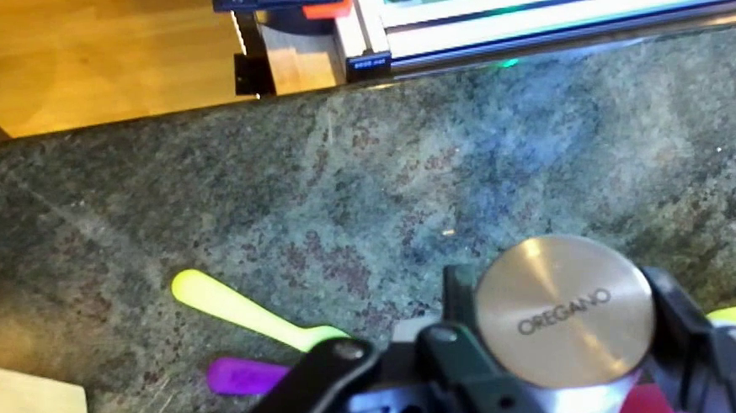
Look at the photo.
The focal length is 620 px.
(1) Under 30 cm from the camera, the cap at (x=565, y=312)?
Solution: yes
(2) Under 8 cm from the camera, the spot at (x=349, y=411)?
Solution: no
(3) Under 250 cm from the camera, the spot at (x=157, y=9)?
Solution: yes
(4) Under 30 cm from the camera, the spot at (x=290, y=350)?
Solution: no
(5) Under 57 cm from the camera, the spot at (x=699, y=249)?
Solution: yes
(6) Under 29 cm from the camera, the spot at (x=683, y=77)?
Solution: no
